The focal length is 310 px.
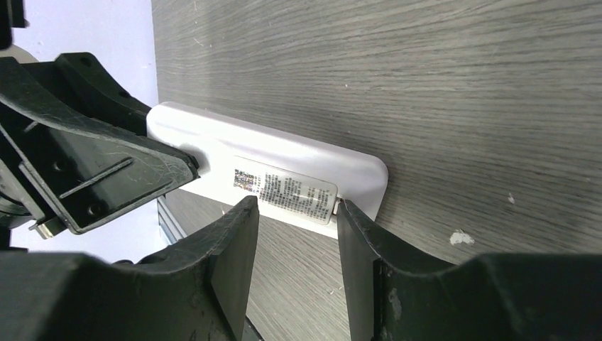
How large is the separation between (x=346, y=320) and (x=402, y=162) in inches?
4.50

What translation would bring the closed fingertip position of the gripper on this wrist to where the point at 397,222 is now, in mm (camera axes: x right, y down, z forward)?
(51, 9, 5)

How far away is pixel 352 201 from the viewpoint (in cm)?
14.9

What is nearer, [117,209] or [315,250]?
[117,209]

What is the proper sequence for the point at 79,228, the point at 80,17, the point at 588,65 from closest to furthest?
the point at 588,65 → the point at 79,228 → the point at 80,17

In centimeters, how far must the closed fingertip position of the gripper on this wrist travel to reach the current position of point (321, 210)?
1.3

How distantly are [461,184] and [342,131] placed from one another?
2.91 inches

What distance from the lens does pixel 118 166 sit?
164 mm

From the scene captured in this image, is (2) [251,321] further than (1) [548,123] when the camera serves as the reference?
Yes

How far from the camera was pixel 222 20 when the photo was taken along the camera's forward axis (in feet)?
0.98

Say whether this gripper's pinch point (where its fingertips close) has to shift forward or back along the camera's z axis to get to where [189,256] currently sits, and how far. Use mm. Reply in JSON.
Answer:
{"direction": "back", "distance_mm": 71}

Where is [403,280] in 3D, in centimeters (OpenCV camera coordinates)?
(1.7, 1.8, 5.1)

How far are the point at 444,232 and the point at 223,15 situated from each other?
0.910 feet

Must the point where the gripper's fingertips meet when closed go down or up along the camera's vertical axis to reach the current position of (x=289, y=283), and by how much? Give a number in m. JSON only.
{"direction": "down", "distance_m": 0.076}

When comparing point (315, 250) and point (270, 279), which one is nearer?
point (315, 250)

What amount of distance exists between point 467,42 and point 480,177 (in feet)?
0.17

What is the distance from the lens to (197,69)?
0.37m

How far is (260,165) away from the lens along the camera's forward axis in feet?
0.50

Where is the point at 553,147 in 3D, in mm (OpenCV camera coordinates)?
(82, -8, 99)

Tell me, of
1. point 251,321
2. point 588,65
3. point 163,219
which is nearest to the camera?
point 588,65

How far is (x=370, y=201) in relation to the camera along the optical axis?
0.488 ft

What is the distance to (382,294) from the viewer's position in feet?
0.21

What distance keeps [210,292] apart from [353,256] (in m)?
0.05

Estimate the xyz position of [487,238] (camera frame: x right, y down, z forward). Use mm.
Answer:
(73, 26, 120)

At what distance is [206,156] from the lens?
0.16 meters

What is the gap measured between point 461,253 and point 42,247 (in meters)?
0.75

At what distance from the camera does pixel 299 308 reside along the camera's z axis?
0.807 ft
